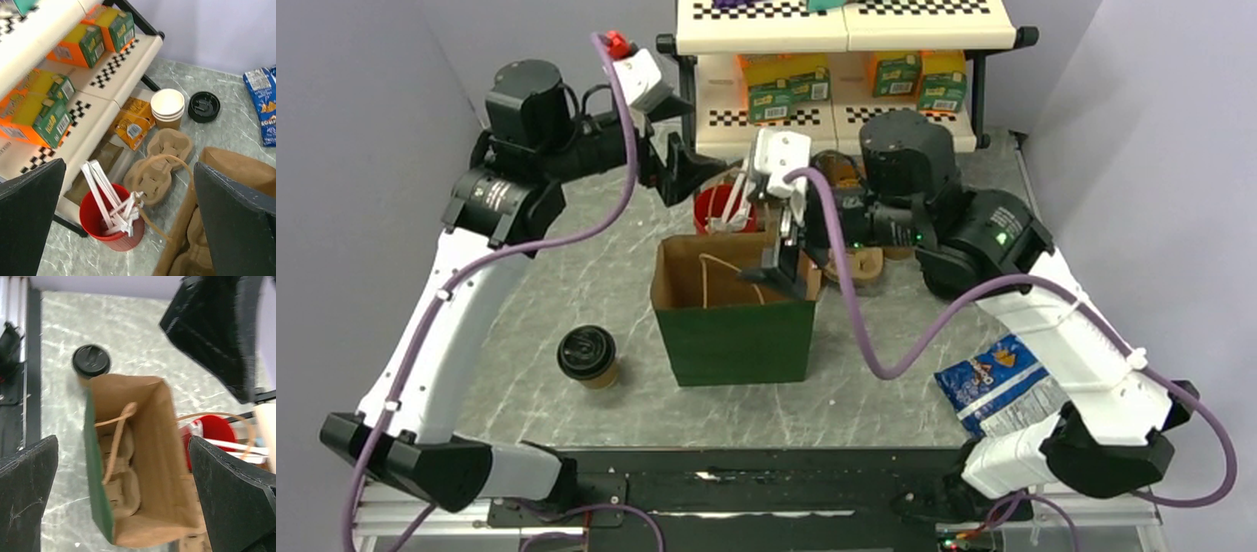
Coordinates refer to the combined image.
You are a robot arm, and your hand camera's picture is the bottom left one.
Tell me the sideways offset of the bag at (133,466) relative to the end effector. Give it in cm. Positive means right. +0.7
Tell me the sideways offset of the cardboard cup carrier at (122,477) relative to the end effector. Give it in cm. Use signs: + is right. -1.8
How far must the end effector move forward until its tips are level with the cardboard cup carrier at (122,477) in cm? 13.4
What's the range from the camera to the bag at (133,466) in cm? 51.9
